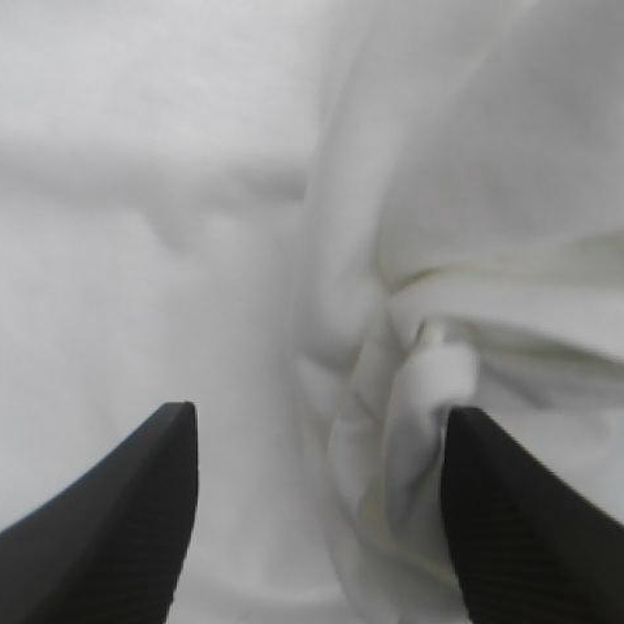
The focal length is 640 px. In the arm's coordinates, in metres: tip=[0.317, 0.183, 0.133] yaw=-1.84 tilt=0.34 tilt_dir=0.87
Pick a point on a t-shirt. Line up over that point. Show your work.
T-shirt: at (94, 260)
Going straight down, the gripper lands at: (372, 371)
Error right in the picture ≈ -0.079 m
Error up in the picture ≈ 0.023 m
Picture right, in the arm's axes = (cos(yaw), sin(yaw)) = (cos(-1.84), sin(-1.84)) = (-0.266, -0.964)
Picture up, in the arm's axes = (-sin(yaw), cos(yaw)) = (0.964, -0.266)
Move = error right · picture right + error up · picture up = -0.079 · (-0.266, -0.964) + 0.023 · (0.964, -0.266) = (0.043, 0.070) m
Target = tip + move = (0.317, 0.183) + (0.043, 0.070) = (0.360, 0.253) m
Length of the move = √(0.043² + 0.070²) = 0.082 m
Lined up to begin with (within 0.02 m)? 0.082 ≥ 0.02, so no
